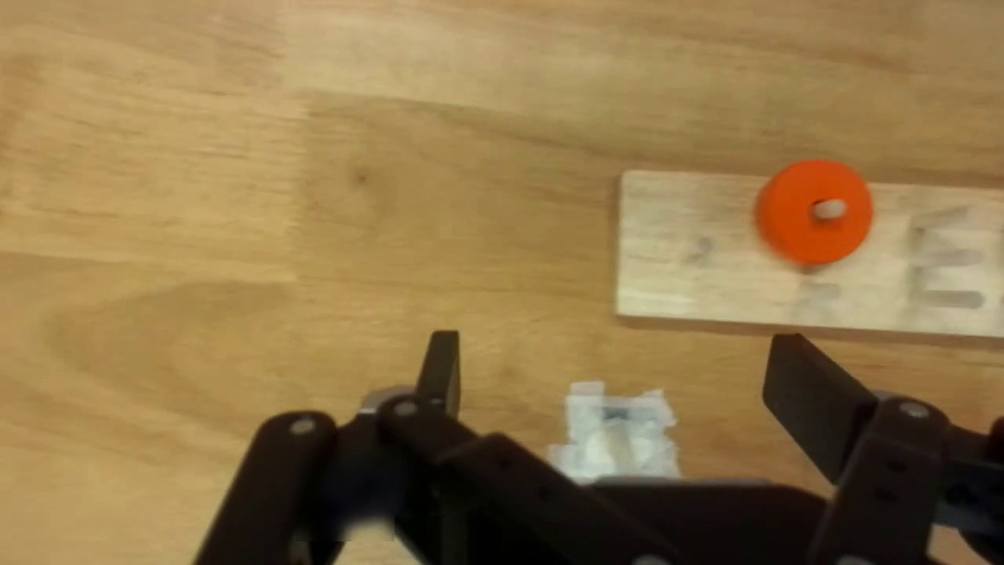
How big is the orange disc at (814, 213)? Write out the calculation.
Physical size ~ 3.6 cm
Edge pixels: (814, 161), (814, 264)
Apparent size = 264 - 161 = 103 px
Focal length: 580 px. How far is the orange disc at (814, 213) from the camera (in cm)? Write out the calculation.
Distance from the camera = focal length * physical size / apparent size = 580 * 3.6 / 103 = 20.3 cm
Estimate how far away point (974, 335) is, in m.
0.21
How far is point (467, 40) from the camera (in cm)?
22.1
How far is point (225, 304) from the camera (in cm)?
22.1
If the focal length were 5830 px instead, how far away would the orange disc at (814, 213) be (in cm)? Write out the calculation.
Distance from the camera = focal length * physical size / apparent size = 5830 * 3.6 / 103 = 203.8 cm
